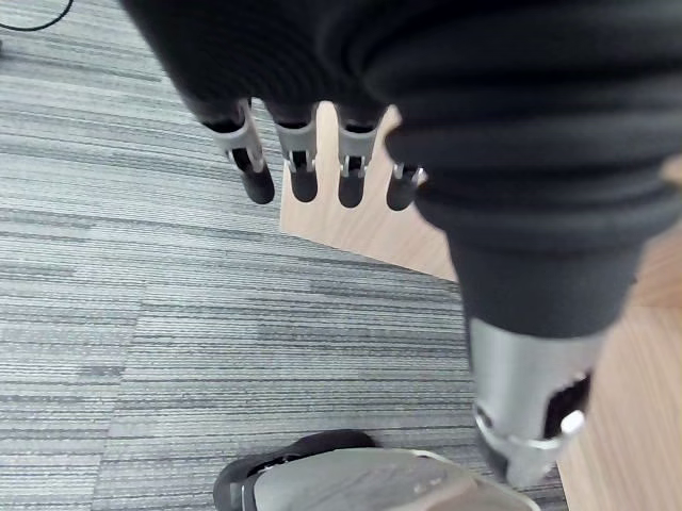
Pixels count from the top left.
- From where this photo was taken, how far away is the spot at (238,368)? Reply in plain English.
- About 414 mm.
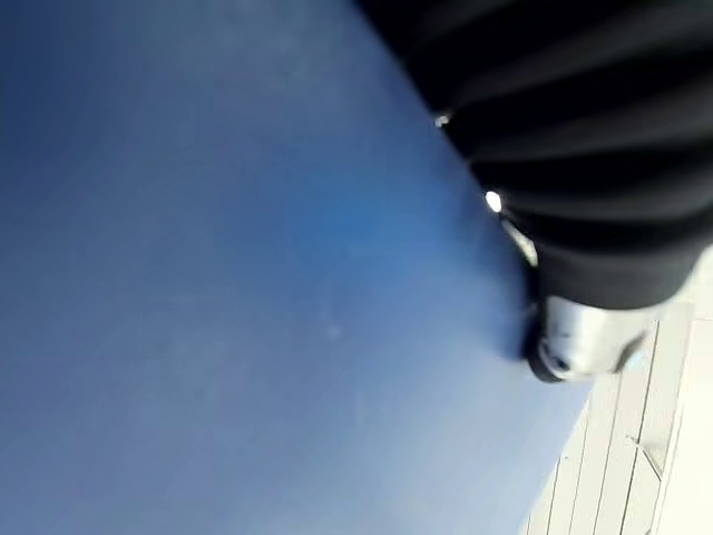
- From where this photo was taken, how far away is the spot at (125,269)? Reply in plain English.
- About 45 mm.
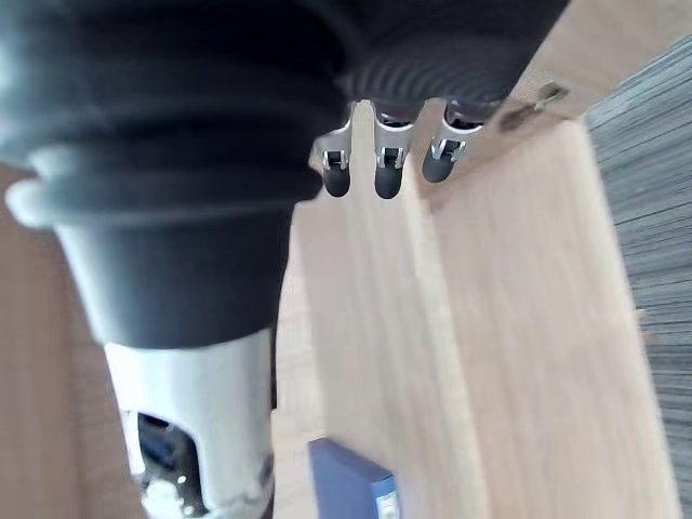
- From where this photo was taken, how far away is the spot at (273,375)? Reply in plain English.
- About 82 mm.
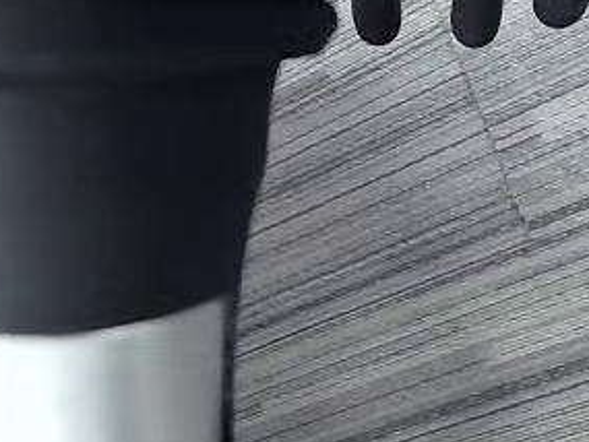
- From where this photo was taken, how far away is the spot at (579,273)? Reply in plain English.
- About 535 mm.
